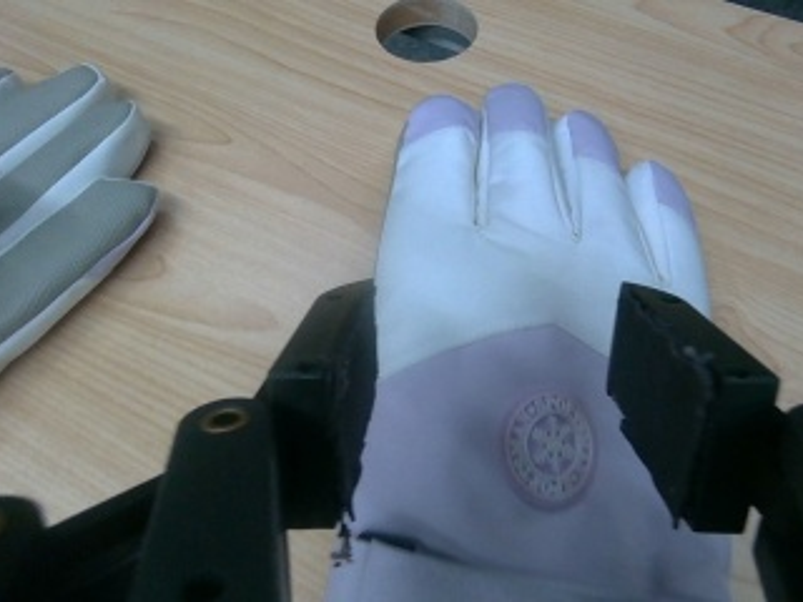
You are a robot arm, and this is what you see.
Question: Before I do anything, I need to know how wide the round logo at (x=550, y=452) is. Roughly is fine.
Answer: 2 centimeters

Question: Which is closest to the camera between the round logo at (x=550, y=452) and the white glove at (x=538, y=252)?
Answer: the round logo

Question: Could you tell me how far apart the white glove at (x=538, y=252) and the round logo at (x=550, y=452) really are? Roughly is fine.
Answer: 6 centimeters

